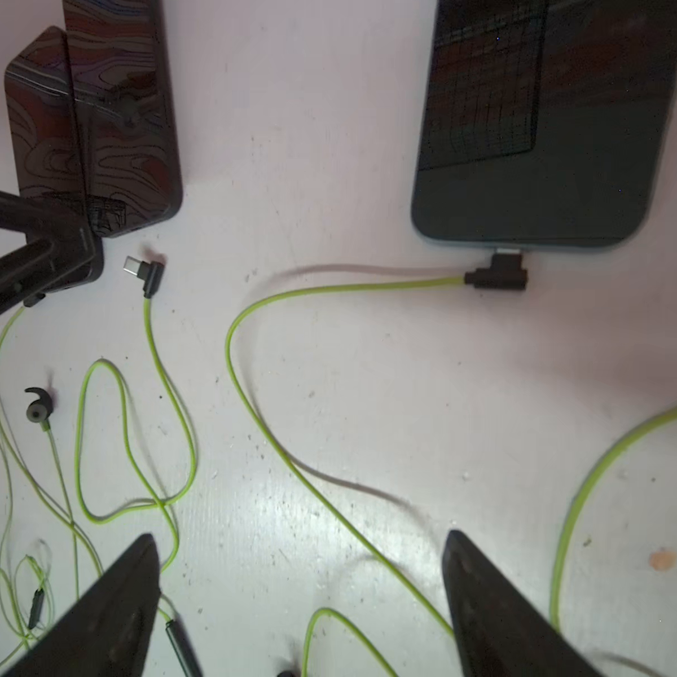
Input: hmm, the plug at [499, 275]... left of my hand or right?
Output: right
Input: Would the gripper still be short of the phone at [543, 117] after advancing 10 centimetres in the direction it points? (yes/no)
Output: no
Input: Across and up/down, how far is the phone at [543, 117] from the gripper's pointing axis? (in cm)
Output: right: 8.0; up: 9.3
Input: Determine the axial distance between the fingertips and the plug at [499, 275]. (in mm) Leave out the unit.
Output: 71
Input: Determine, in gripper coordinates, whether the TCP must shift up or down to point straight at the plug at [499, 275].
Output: up
